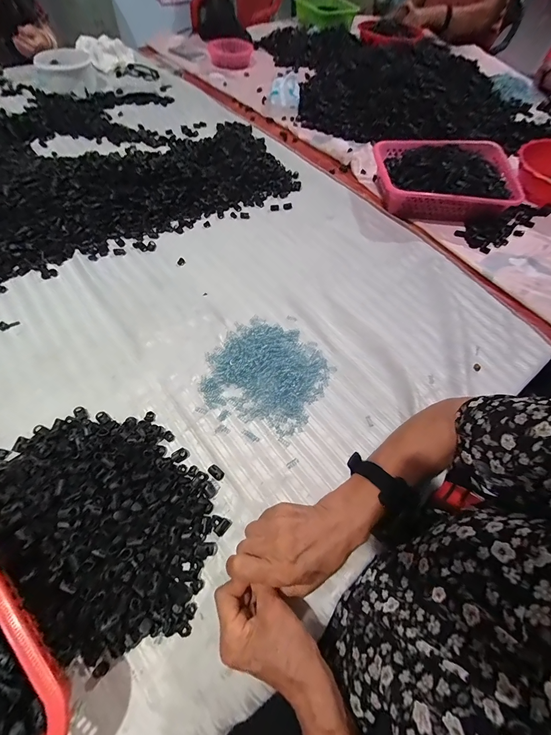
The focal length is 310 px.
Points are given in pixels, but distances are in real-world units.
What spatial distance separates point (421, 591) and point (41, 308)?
65.2 cm

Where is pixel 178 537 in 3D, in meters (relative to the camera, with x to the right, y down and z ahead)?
(-0.111, 0.193, 0.349)

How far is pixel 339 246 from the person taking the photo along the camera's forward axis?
64.1 centimetres

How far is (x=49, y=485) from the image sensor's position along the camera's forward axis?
0.347 m

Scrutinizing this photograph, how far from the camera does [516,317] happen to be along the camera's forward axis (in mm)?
586

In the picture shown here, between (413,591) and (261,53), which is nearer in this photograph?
(413,591)

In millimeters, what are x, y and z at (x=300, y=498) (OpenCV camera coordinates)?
(32, 167, 392)

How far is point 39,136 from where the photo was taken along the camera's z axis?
2.633 feet

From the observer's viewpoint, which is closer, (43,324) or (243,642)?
(243,642)

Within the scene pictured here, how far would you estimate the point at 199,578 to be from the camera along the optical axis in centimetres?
34.4

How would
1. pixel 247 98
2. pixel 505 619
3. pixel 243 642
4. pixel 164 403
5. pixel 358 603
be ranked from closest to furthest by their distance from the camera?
pixel 505 619 < pixel 243 642 < pixel 358 603 < pixel 164 403 < pixel 247 98

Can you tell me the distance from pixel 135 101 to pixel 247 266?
779 millimetres

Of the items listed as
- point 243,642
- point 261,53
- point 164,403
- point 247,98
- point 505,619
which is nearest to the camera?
point 505,619

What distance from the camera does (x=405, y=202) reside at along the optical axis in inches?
26.93

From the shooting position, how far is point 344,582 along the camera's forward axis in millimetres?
334

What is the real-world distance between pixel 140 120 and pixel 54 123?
0.217 m

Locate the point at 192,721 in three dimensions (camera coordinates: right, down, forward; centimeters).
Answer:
(-7.8, 33.1, 28.6)

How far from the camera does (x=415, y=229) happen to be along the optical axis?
69.5cm

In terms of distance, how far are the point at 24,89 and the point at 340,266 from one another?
113.9 centimetres

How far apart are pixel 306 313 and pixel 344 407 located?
18.1 centimetres

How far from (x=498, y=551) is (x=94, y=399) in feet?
1.605

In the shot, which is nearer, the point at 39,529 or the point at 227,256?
the point at 39,529

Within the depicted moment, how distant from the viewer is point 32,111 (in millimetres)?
794
